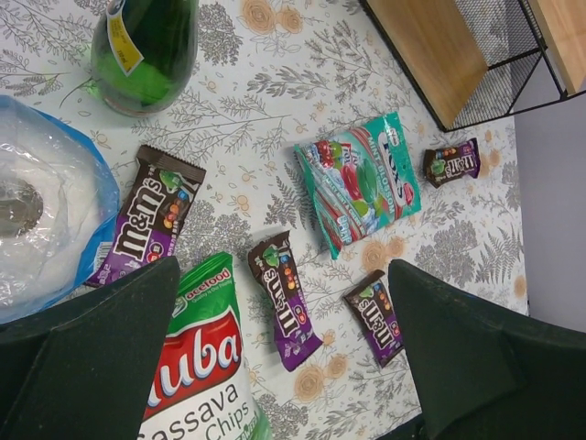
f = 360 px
closest to lens, the teal bag at pixel (359, 179) or the Chuba bag at pixel (205, 368): the Chuba bag
the surface at (289, 192) range from camera: 401 mm
farther from camera (the surface at (548, 53) vs the surface at (498, 243)): the surface at (498, 243)
nearest to cam (the surface at (48, 220)|the surface at (298, 220)): the surface at (48, 220)
dist the Chuba bag at pixel (205, 368) to the teal bag at pixel (359, 179): 262 mm
the surface at (313, 422) distance to camera: 414 mm
range the surface at (298, 220) to the surface at (289, 192): 34 mm
the surface at (370, 396) depth value: 459 mm
